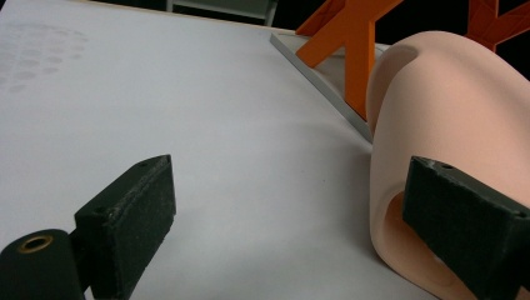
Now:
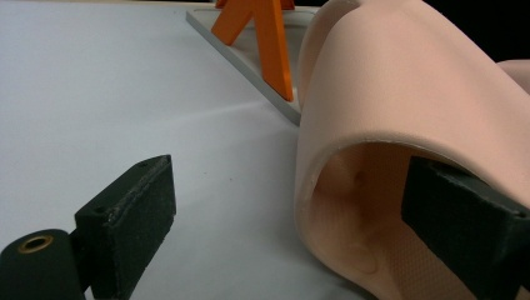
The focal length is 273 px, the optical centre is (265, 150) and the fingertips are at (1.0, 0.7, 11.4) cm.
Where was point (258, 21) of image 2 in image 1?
[348, 51]
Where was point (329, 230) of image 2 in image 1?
[406, 243]
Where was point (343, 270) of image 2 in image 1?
[420, 282]
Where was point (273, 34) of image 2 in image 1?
[363, 64]
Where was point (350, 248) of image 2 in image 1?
[428, 262]
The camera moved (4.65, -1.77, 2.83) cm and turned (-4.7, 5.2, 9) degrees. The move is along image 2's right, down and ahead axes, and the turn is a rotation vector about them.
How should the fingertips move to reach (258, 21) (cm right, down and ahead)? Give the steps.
Same point in image 1: (348, 51)
Lens distortion: small
Corrected for the turn = (348, 51) rotated by (4.7, -5.2, -9) degrees = (306, 17)
Shift in x = 306 - 258 = 48 px
Pixels from centre = 306 - 265 = 41 px
Depth = (focal length * move right - pixels from centre * move ahead) / shift = (273 * 4.65 - 41 * 2.83) / 48 = (1269.45 - 116.03) / 48 = 1153.42 / 48 = 24.0 cm
Right of the camera = (x - centre x) * depth / focal length = (258 - 265) * 24.0 / 273 = -0.6 cm
Down from the camera = (y - centre y) * depth / focal length = (21 - 150) * 24.0 / 273 = -11.3 cm
From the fingertips = (right, down, depth) - fingertips = (-0.6, -11.3, 24.0) - (1.0, 0.7, 11.4) = (-1.6, -12.0, 12.6) cm
If I closed now, would that point be between the fingertips? no
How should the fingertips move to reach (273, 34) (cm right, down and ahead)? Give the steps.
Same point in image 1: (363, 64)
Lens distortion: small
Corrected for the turn = (363, 64) rotated by (4.7, -5.2, -9) degrees = (322, 29)
Shift in x = 322 - 273 = 49 px
Pixels from centre = 322 - 265 = 57 px
Depth = (focal length * move right - pixels from centre * move ahead) / shift = (273 * 4.65 - 57 * 2.83) / 49 = (1269.45 - 161.31) / 49 = 1108.14 / 49 = 22.6 cm
Right of the camera = (x - centre x) * depth / focal length = (273 - 265) * 22.6 / 273 = 0.7 cm
Down from the camera = (y - centre y) * depth / focal length = (34 - 150) * 22.6 / 273 = -9.6 cm
From the fingertips = (right, down, depth) - fingertips = (0.7, -9.6, 22.6) - (1.0, 0.7, 11.4) = (-0.3, -10.3, 11.2) cm
If I closed now, would that point be between the fingertips? no
